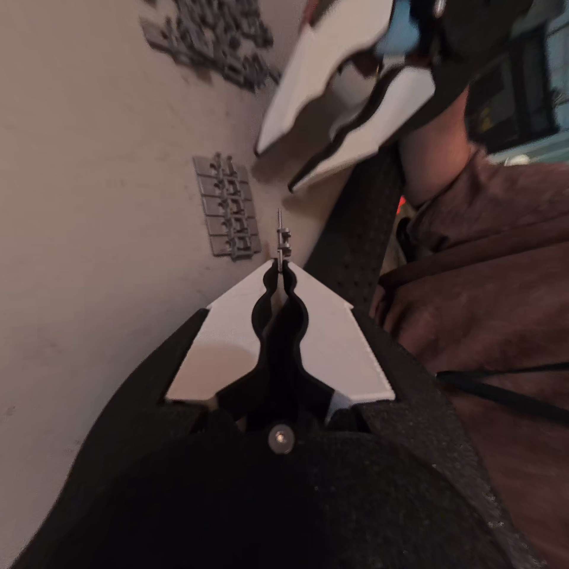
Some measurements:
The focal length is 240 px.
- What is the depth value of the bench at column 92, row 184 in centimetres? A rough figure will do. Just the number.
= 11
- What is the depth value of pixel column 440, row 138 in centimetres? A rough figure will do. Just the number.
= 30
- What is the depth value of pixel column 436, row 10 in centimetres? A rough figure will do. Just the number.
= 12
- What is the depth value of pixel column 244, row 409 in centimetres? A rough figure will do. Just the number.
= 7
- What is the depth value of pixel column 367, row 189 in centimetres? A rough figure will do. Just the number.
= 27
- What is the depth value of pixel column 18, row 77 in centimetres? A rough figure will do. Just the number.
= 9
